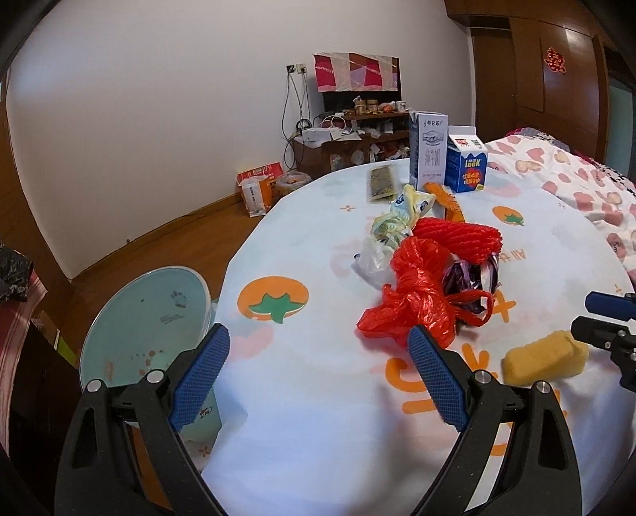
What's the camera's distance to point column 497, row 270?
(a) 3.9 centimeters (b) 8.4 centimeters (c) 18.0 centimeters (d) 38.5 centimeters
c
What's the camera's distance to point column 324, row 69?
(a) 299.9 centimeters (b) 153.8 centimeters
b
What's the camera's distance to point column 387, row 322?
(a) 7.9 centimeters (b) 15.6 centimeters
b
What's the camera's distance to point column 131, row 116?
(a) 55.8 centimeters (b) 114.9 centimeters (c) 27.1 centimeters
b
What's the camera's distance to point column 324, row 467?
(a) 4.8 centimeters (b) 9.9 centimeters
b
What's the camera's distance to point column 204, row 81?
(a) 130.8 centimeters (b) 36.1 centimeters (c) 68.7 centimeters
a
